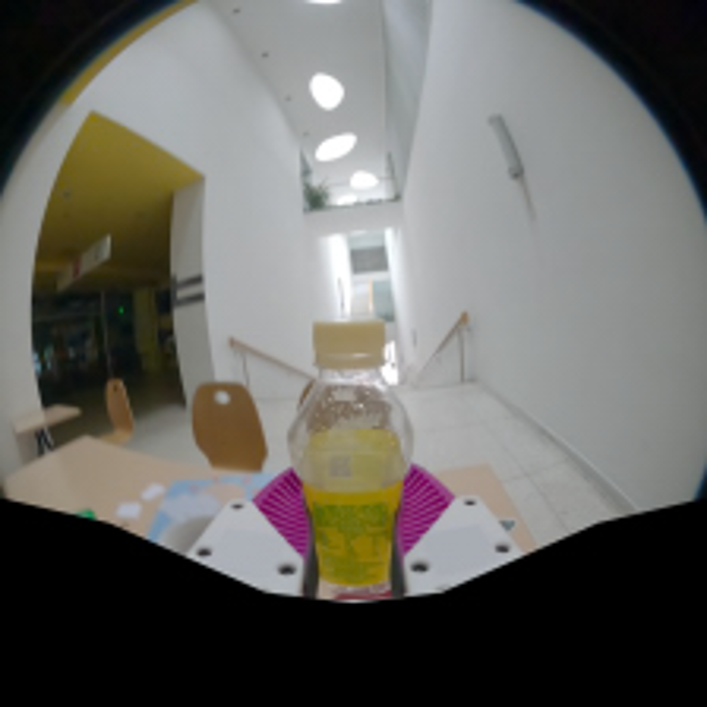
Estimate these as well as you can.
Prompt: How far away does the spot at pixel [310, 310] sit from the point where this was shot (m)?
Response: 7.421 m

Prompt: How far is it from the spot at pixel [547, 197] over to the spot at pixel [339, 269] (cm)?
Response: 729.0 cm

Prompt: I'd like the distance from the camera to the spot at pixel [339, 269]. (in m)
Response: 8.186 m

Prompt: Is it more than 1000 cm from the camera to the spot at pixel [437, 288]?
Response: no

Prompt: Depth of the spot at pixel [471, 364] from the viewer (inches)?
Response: 138.1 in

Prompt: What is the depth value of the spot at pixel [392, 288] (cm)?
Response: 801.9 cm

